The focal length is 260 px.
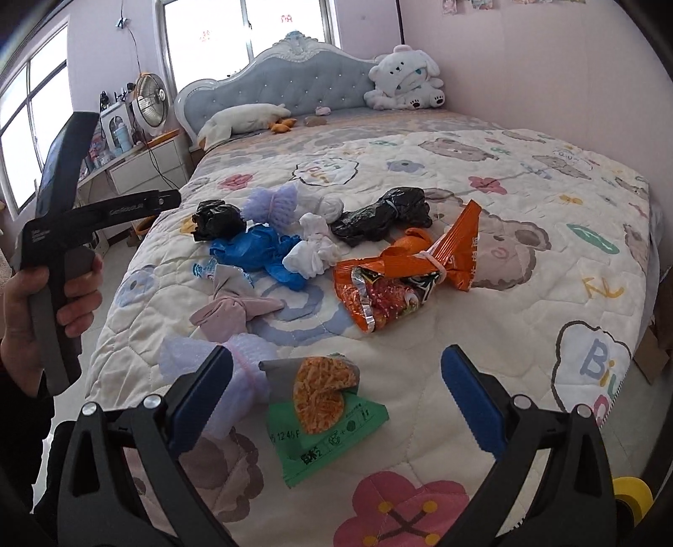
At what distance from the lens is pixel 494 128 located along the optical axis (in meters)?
1.093

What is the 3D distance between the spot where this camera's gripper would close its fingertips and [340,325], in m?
0.076

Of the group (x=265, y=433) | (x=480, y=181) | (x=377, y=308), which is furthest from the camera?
(x=480, y=181)

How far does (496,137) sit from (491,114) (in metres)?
0.851

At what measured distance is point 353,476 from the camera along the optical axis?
0.120 metres

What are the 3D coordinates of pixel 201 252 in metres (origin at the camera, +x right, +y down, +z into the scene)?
(-0.181, -0.028, 0.308)

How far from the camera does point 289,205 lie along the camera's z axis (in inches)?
12.42

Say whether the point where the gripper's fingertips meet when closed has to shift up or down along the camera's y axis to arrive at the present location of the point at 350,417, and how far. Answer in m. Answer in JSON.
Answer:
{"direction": "down", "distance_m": 0.044}

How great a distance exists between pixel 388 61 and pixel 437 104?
0.529 meters

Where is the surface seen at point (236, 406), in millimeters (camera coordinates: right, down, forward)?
(-57, 74, 122)

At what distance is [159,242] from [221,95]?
5.913 feet

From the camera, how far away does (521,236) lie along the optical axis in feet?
0.916

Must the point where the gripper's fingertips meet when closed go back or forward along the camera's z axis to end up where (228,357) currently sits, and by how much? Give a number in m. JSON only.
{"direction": "back", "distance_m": 0.022}

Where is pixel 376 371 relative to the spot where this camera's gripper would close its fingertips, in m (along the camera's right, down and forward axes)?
(0.026, 0.032, 0.041)

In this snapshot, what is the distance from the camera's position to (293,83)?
161.0 centimetres

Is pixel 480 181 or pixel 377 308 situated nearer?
pixel 377 308

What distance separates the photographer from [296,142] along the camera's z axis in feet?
3.151

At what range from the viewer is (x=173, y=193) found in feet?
0.672

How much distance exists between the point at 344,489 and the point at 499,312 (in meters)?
0.189

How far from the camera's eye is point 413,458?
12.5 centimetres

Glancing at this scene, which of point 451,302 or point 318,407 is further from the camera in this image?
point 451,302

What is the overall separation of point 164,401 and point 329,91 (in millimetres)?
2256

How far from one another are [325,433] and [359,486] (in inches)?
1.97

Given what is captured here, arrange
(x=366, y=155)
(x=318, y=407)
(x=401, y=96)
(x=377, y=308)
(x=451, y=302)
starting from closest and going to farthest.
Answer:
(x=318, y=407) < (x=377, y=308) < (x=451, y=302) < (x=366, y=155) < (x=401, y=96)

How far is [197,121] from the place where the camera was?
150.5 cm

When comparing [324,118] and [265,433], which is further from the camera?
[324,118]

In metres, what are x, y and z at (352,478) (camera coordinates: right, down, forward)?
(0.009, 0.123, 0.119)
